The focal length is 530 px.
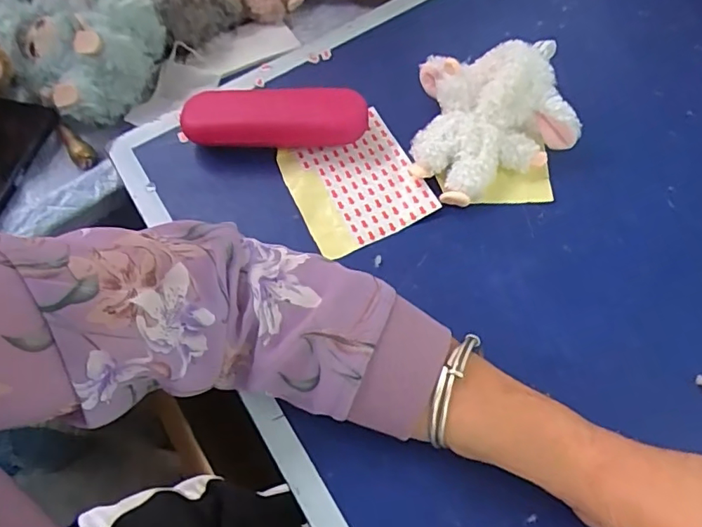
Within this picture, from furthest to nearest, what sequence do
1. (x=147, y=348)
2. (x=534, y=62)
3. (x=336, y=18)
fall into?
(x=336, y=18) > (x=534, y=62) > (x=147, y=348)

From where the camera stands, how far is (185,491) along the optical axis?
1.625 ft

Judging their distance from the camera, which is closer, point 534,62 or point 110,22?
point 534,62

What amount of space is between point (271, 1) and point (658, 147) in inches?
15.37

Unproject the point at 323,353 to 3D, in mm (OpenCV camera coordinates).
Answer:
(-16, 51, 301)

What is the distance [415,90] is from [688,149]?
226 mm

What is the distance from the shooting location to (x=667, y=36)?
1.533 ft

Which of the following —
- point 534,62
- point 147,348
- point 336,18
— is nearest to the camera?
point 147,348

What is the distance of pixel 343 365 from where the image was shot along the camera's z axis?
0.296 metres

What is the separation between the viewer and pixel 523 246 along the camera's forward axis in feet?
1.309

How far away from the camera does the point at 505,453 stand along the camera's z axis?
0.294 m

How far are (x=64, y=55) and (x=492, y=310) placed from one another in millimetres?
431

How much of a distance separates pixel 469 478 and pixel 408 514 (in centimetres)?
4.3

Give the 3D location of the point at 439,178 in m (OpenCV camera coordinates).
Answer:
(0.069, -0.067, 0.419)

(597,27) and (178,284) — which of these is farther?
(597,27)

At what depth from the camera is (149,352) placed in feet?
0.879

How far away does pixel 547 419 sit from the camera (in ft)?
0.952

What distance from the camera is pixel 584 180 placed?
1.355 ft

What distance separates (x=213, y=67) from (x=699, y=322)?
1.514 ft

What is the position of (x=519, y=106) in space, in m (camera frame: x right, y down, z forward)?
(0.129, -0.120, 0.406)

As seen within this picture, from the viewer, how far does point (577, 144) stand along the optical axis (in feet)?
1.368

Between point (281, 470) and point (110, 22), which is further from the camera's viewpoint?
point (110, 22)

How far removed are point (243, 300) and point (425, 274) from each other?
0.487ft
